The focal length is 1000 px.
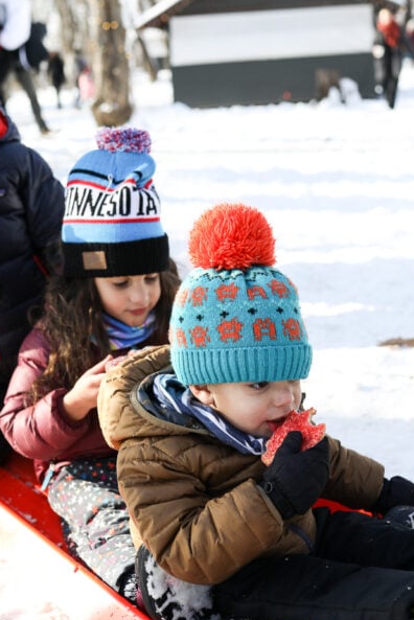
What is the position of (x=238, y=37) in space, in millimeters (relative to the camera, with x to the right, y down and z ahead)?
(583, -5011, 18436)

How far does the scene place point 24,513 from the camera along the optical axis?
2811mm

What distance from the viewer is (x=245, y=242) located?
1959 millimetres

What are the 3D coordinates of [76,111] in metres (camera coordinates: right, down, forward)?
(-2.65, -4.04, 20.35)

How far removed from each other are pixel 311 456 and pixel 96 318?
1.02 m

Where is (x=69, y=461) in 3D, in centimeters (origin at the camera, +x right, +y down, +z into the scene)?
(-37, 40, 266)

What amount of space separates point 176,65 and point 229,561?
17305 mm

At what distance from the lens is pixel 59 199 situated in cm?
329

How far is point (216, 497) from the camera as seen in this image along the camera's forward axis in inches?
77.3

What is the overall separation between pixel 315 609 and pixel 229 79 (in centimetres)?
1733

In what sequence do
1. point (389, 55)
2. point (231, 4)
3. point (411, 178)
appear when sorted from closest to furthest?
1. point (411, 178)
2. point (389, 55)
3. point (231, 4)

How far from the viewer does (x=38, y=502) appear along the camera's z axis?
2.88 meters

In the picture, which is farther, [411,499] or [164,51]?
[164,51]

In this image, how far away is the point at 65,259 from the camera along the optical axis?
8.82ft

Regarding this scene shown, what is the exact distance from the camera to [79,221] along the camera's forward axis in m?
2.64

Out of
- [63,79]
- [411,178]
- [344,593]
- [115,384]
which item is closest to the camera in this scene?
[344,593]

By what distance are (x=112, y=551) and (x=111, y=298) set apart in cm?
70

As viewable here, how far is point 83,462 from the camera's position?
2.65 meters

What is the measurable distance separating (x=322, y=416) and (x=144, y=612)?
1587mm

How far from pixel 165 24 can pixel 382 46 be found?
5334 millimetres

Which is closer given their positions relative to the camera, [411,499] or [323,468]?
[323,468]

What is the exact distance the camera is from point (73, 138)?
36.9 feet
